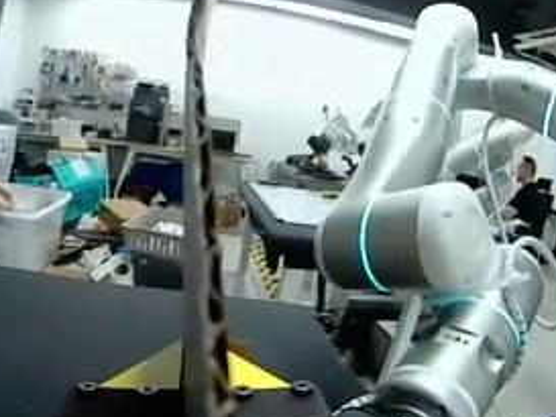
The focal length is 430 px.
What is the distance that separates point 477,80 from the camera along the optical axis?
0.512 meters

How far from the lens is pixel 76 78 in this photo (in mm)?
4502

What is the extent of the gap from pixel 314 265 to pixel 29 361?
103.4 cm

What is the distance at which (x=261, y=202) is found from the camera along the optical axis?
1801mm

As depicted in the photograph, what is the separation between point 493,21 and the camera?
15.884 feet

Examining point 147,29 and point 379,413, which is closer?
point 379,413

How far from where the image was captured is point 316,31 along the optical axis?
197.47 inches

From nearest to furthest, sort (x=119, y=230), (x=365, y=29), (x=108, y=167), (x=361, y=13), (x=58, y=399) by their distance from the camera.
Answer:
(x=58, y=399)
(x=119, y=230)
(x=108, y=167)
(x=361, y=13)
(x=365, y=29)

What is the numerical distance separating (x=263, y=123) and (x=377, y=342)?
11.831 feet

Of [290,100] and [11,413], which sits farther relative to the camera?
[290,100]

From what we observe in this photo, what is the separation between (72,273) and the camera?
4.009 ft

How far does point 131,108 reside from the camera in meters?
4.328

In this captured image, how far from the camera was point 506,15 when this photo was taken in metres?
4.848

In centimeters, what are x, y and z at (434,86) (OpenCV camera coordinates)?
(19.0, -14.0, 47.3)

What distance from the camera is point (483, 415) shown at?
0.307m

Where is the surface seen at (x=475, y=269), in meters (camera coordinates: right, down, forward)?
(0.184, 0.056, 0.366)

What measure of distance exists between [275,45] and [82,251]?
4.181 m

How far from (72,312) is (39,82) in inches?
192.59

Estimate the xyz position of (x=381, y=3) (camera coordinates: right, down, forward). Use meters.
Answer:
(1.302, -2.363, 4.549)

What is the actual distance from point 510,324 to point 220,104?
15.710 feet

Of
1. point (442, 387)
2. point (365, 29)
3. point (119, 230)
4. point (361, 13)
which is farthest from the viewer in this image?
point (365, 29)

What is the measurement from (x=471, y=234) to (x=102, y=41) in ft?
16.899

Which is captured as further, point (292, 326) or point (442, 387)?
point (292, 326)
